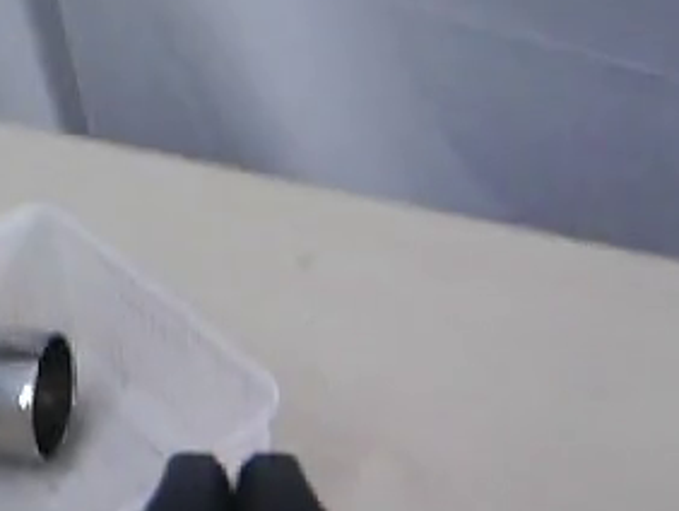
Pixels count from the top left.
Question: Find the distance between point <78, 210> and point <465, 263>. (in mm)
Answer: Approx. 266 mm.

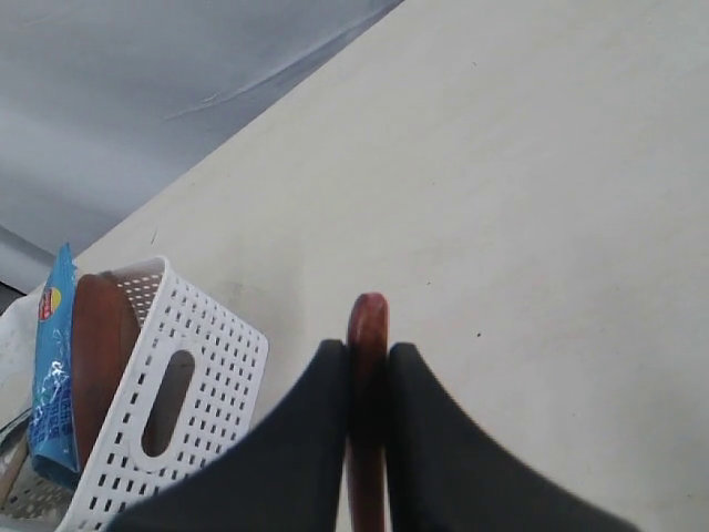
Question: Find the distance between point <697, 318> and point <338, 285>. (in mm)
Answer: Approx. 192 mm.

